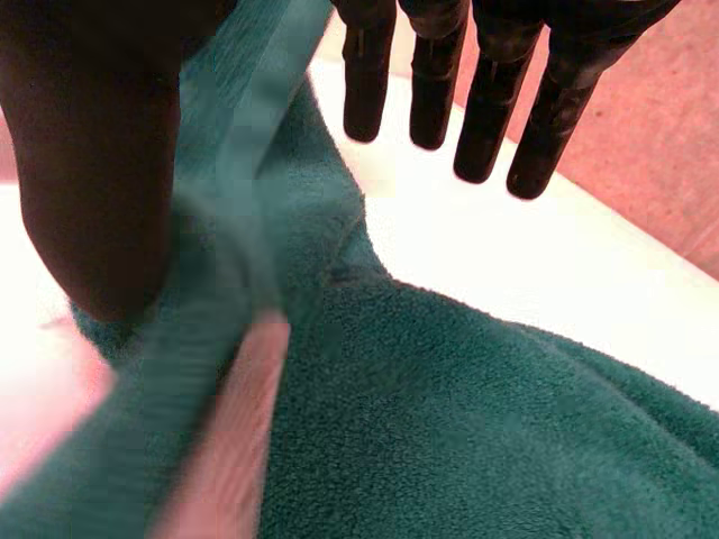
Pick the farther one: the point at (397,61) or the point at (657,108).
point at (397,61)
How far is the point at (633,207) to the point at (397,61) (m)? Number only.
0.478
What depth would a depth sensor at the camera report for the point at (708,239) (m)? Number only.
0.557
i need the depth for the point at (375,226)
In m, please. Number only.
0.460
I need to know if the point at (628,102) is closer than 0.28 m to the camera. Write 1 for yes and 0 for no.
0
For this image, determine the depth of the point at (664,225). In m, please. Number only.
0.592
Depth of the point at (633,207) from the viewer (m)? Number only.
0.619
